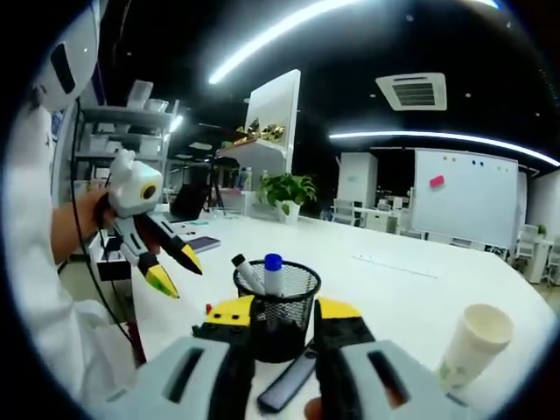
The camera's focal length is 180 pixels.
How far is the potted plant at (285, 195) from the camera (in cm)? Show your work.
Real size ≈ 28.4 cm
Opposite edges: (273, 206), (307, 176)
Size in the image = √((307 − 273)² + (206 − 176)²) = 45 px
Depth = focal length × real size / size in the image = 180 × 28.4 / 45 = 113.6 cm
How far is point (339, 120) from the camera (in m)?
3.601
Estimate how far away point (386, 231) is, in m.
2.914
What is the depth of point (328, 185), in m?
5.960
